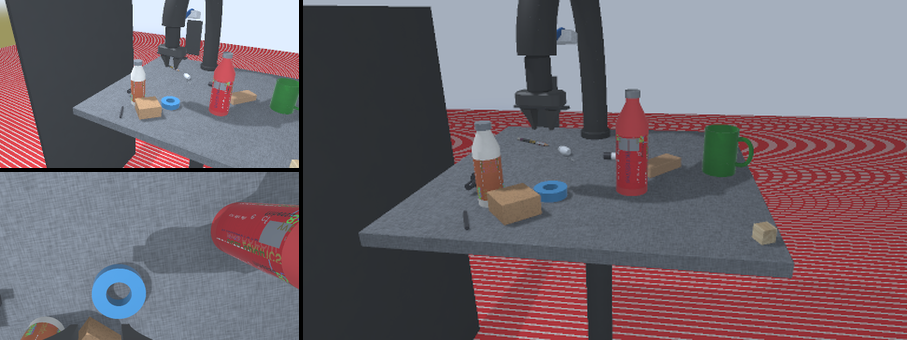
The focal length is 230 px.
the bottle at (269, 239) left-right offset from the fingertips - right by 0.136 metres
fingertip advance needed to reach the bottle at (269, 239) - 0.027 metres
gripper-frame up/down to the bottle at (269, 239) - up by 0.064 metres
